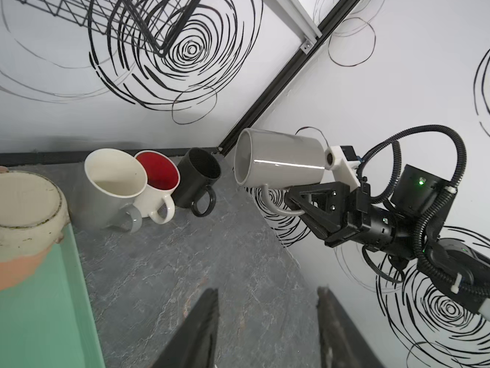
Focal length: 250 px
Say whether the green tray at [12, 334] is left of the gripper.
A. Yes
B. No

A.

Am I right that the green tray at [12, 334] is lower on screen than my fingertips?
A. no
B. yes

B.

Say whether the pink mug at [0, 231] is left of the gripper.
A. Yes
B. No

A.

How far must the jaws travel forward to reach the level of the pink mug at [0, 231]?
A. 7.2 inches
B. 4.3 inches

B.

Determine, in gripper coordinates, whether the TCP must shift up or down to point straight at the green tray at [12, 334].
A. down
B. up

A.

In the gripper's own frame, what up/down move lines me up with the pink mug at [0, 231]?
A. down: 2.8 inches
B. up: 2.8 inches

A.

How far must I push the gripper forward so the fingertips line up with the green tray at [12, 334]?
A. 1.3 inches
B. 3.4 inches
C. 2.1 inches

B.

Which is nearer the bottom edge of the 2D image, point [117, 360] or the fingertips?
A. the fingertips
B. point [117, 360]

B.

